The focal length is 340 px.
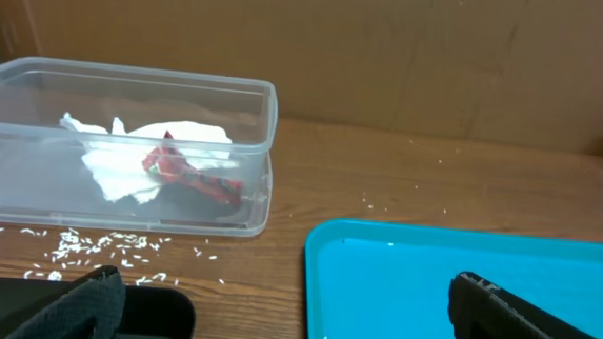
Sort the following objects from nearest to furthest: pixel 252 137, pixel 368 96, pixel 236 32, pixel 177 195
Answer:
pixel 177 195
pixel 252 137
pixel 236 32
pixel 368 96

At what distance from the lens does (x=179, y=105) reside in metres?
0.445

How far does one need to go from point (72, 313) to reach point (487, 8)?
62.3 cm

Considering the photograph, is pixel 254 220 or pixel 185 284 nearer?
pixel 185 284

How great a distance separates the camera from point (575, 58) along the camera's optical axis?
56.6 cm

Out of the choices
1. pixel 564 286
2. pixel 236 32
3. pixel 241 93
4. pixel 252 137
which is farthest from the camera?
pixel 236 32

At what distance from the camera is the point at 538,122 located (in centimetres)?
62.7

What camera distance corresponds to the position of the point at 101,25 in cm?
54.1

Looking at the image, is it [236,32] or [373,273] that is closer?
[373,273]

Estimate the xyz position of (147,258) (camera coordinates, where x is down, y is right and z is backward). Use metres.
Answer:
(0.081, -0.139, -0.304)

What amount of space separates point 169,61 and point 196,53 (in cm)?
5.1

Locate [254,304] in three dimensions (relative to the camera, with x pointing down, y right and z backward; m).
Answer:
(0.112, -0.039, -0.282)

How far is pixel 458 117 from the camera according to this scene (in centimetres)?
61.8

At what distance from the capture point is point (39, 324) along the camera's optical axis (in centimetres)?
6.3

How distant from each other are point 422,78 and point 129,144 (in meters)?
0.477

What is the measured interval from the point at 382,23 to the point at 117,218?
459 millimetres

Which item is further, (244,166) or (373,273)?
(373,273)

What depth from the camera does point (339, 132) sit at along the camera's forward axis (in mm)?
595

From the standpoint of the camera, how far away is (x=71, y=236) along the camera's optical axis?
31.2 centimetres

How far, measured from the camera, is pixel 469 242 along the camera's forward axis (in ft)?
1.229

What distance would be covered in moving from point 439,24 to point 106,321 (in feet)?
1.912

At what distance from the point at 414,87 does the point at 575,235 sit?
12.08 inches

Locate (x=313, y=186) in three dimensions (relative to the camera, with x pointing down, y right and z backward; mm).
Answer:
(22, 14, -443)
